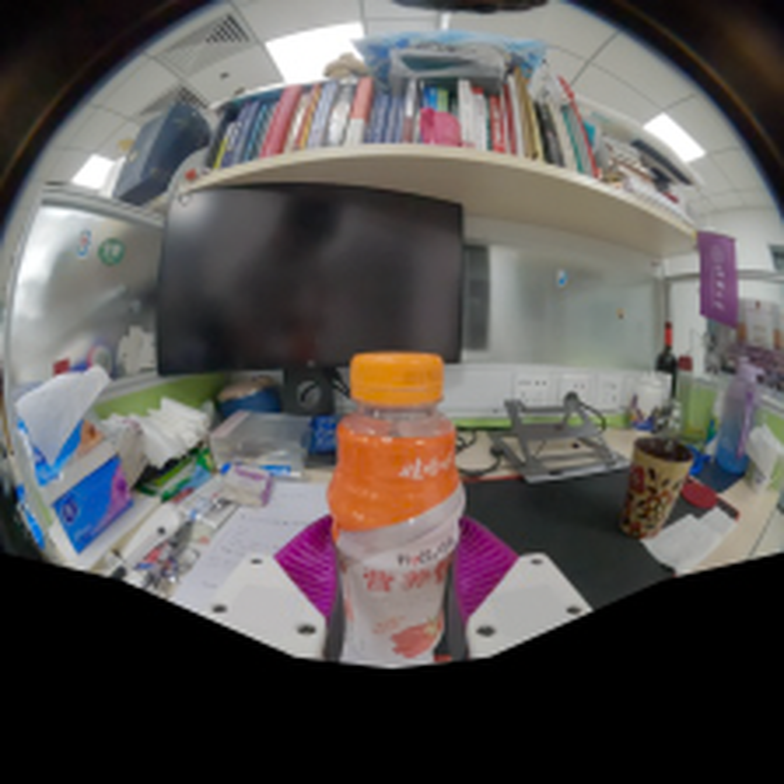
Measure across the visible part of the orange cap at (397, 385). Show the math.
Actual span ~ 1.6 cm
Edge pixels: (397, 355), (397, 407)
Span in the image = 407 - 355 = 52 px
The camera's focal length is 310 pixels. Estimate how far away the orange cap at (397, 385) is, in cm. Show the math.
Depth = focal length * actual span / span in the image = 310 * 1.6 / 52 = 9.5 cm
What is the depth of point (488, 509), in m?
0.348
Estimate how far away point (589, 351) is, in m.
0.630
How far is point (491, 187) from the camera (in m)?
0.415
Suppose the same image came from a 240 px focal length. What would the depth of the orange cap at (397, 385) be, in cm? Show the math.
Depth = focal length * actual span / span in the image = 240 * 1.6 / 52 = 7.4 cm
